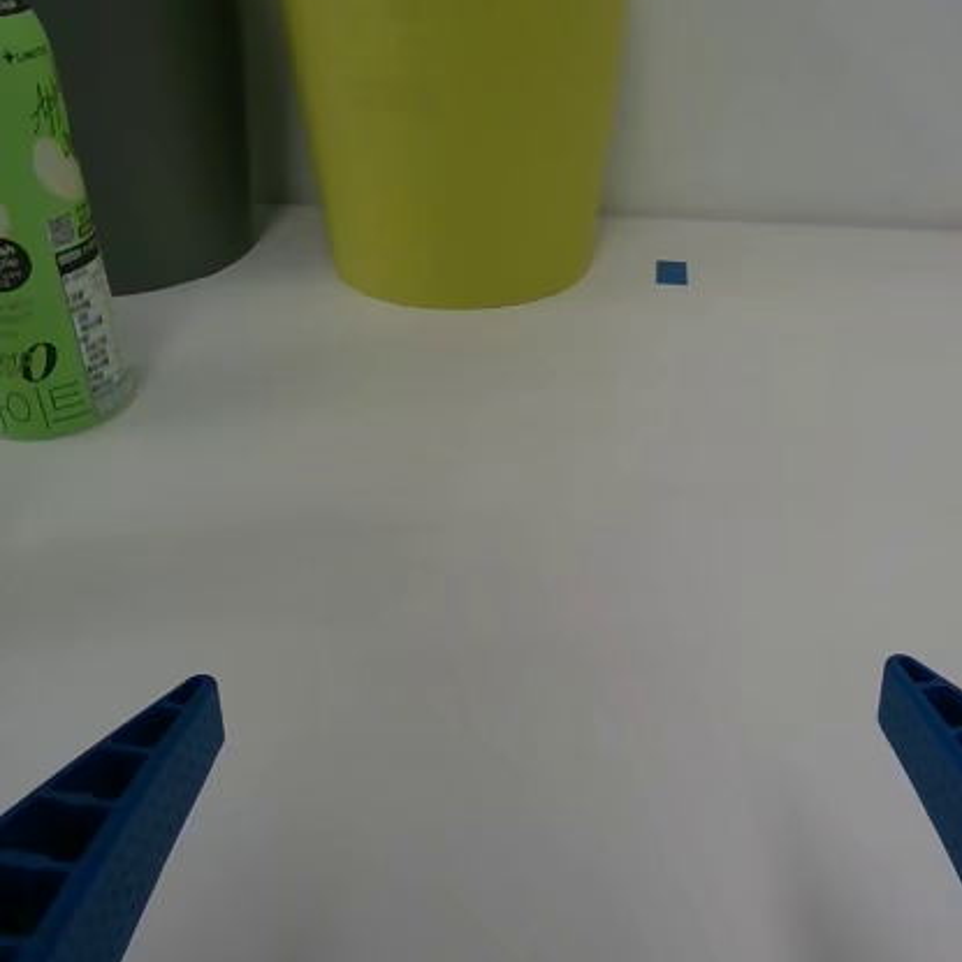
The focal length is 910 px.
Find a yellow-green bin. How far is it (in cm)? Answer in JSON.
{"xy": [457, 33], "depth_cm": 42.0}
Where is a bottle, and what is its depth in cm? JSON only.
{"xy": [59, 358], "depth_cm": 36.3}
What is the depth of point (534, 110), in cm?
45.3
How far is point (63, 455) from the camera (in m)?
0.368
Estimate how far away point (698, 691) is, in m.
0.272
